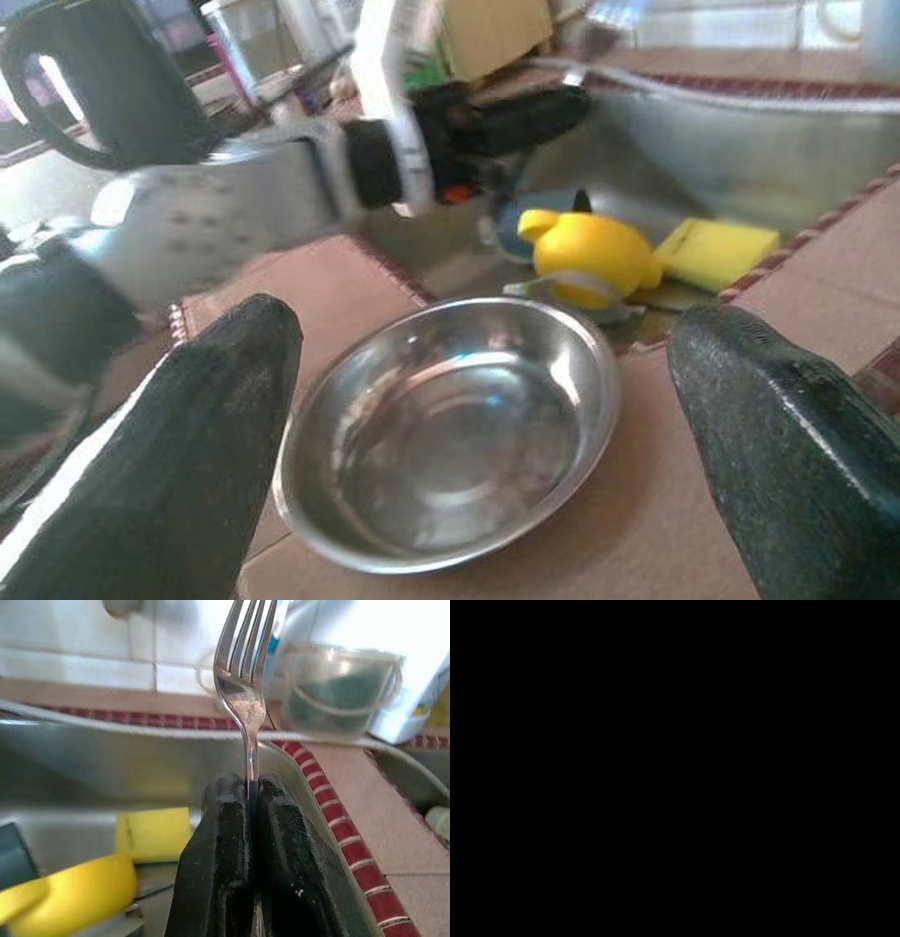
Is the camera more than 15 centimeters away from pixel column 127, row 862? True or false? True
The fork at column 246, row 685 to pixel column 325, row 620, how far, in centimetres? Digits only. 29.6
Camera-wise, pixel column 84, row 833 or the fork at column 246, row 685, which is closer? fork at column 246, row 685
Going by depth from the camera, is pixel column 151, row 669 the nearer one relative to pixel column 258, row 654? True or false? False
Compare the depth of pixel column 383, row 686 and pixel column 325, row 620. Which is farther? pixel column 325, row 620
